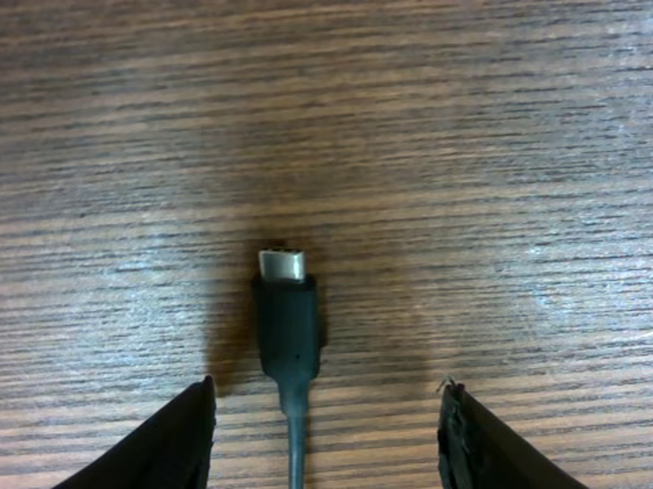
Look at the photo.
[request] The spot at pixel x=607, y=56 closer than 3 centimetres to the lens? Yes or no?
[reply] no
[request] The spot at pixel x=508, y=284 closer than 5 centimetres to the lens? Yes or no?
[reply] no
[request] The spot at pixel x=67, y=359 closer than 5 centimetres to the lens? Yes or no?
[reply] no
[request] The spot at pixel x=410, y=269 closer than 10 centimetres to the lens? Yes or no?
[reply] yes
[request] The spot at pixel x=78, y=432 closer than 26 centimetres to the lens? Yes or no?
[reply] yes
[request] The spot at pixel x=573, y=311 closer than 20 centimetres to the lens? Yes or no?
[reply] yes
